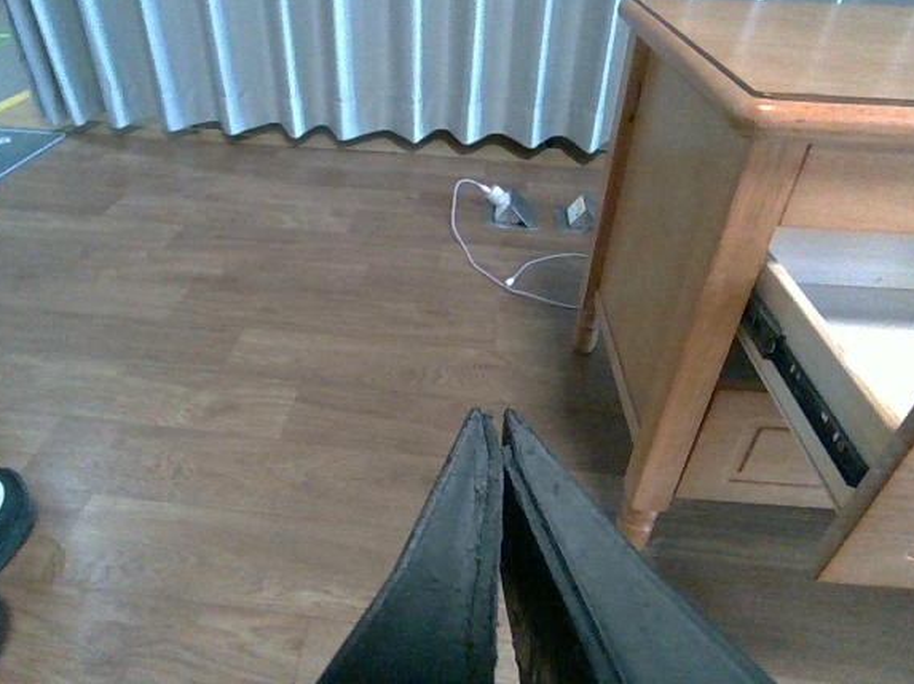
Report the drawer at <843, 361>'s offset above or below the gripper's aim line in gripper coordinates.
0.153 m down
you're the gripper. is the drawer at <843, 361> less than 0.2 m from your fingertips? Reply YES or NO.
NO
